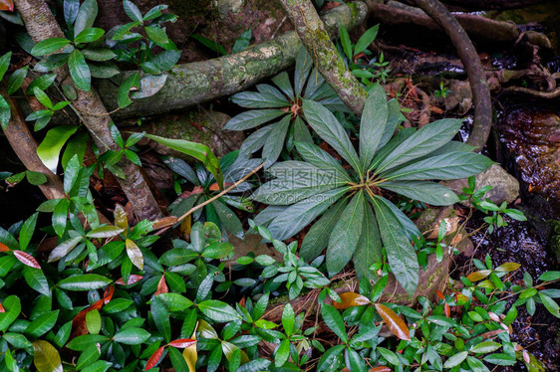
<question>From the camera, how far is the dark green leaf near 346,235?
[A] 933mm
[B] 1445mm
[C] 602mm
[D] 389mm</question>
<answer>A</answer>
<question>What's the 3D distance the surface at 318,192 to the twig near 207,201?
[A] 429mm
[B] 269mm
[C] 169mm
[D] 684mm</question>
<answer>B</answer>
<question>The dark green leaf near 346,235 to the large green leaf near 442,167, how far?
[A] 285mm
[B] 165mm</question>
<answer>A</answer>
